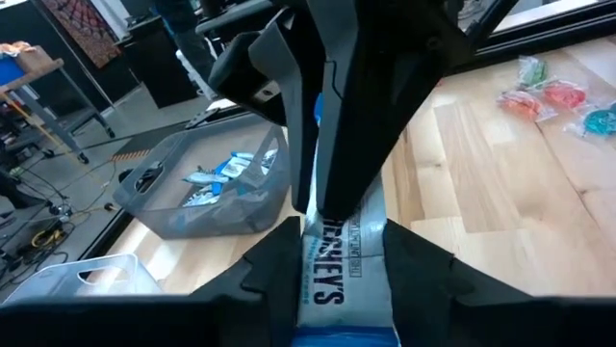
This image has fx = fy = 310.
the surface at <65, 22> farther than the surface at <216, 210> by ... 3.6 metres
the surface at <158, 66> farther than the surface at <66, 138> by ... 0.5 metres
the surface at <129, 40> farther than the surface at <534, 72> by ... 3.3 metres
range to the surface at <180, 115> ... 3.6 metres
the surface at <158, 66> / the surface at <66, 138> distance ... 1.3 metres
